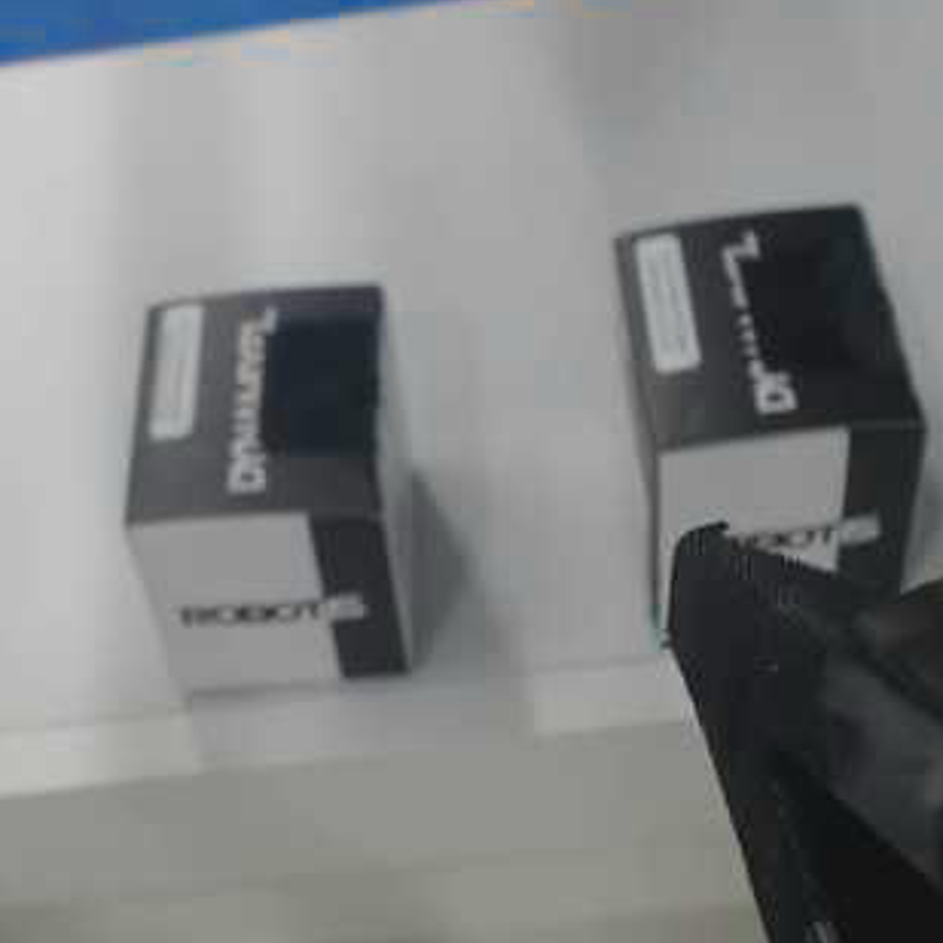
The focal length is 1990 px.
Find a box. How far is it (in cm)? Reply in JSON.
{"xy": [273, 477], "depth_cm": 35.7}
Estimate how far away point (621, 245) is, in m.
0.38
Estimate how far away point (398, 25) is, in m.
0.52
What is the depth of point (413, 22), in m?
0.52
